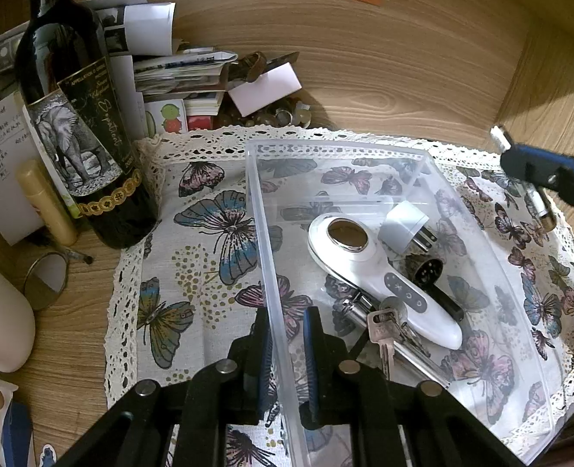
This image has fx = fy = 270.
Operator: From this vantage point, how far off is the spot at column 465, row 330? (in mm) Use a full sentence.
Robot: In this image, the depth of the spot at column 465, row 330 is roughly 180mm.
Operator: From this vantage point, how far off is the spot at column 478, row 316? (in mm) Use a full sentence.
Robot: In this image, the depth of the spot at column 478, row 316 is roughly 188mm.
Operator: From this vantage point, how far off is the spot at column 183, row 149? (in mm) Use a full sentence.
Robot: In this image, the depth of the spot at column 183, row 149 is roughly 235mm.
